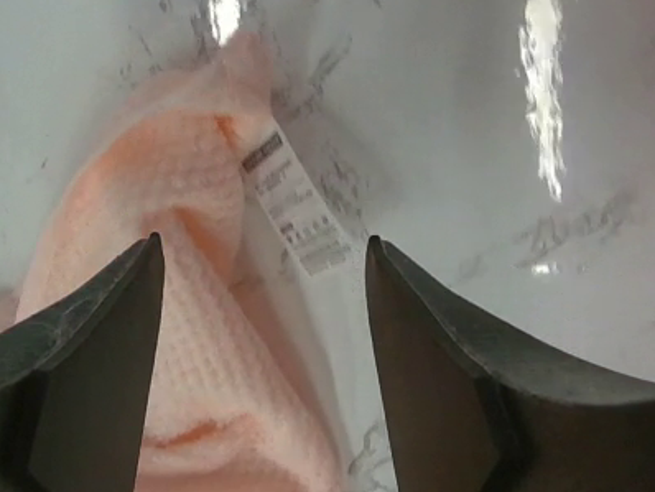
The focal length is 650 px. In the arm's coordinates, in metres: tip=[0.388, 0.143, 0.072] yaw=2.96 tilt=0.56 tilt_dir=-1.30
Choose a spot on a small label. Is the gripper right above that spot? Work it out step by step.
Small label: pixel (311, 232)
Spot straight below the gripper: (303, 181)
Gap right in the picture: about 0.003 m
Gap up in the picture: about -0.015 m
Picture right, in the arm's axes = (cos(yaw), sin(yaw)) = (cos(2.96), sin(2.96)) = (-0.984, 0.181)
Picture up, in the arm's axes = (-sin(yaw), cos(yaw)) = (-0.181, -0.984)
Move = gap right * picture right + gap up * picture up = 0.003 * (-0.984, 0.181) + (-0.015) * (-0.181, -0.984) = (0.000, 0.015) m
Target = tip + move = (0.388, 0.143) + (0.000, 0.015) = (0.388, 0.158) m
Length of the move = sqrt(0.000^2 + 0.015^2) = 0.015 m
Lined up (within 0.02 m)? 0.015 < 0.02, so yes
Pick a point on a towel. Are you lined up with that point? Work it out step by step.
Towel: pixel (237, 466)
Spot straight below the gripper: (303, 181)
Gap right in the picture: about -0.025 m
Gap up in the picture: about -0.120 m
Picture right, in the arm's axes = (cos(yaw), sin(yaw)) = (cos(2.96), sin(2.96)) = (-0.984, 0.181)
Picture up, in the arm's axes = (-sin(yaw), cos(yaw)) = (-0.181, -0.984)
Move = gap right * picture right + gap up * picture up = -0.025 * (-0.984, 0.181) + (-0.120) * (-0.181, -0.984) = (0.046, 0.114) m
Target = tip + move = (0.388, 0.143) + (0.046, 0.114) = (0.434, 0.257) m
Length of the move = sqrt(0.046^2 + 0.114^2) = 0.123 m
Lined up (within 0.02 m)? 0.123 >= 0.02, so no
